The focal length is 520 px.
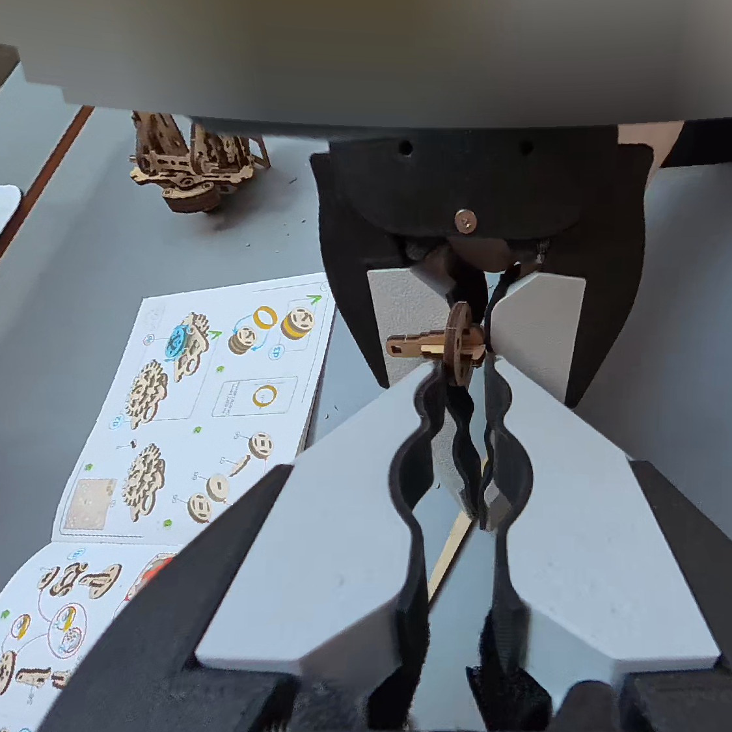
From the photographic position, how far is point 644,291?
218 mm

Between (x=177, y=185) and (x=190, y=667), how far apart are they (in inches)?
13.51

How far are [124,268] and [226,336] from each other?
122 millimetres

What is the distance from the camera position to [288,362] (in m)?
0.292

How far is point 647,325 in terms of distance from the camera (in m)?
0.210

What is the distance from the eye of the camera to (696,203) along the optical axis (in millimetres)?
227

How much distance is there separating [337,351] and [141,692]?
22.4cm

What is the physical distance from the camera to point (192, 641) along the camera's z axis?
0.227ft

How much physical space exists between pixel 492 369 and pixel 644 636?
73mm

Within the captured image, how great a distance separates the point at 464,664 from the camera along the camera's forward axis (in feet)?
0.594

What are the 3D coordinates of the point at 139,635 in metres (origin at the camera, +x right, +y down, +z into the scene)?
(-0.028, 0.035, 0.071)

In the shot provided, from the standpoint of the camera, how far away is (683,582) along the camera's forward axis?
0.207ft

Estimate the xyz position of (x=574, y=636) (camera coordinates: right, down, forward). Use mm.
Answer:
(26, 34, 59)

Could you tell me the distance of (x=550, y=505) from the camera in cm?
8.0

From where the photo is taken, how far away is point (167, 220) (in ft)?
1.337

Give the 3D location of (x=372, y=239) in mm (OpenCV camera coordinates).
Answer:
(4, -35, 154)
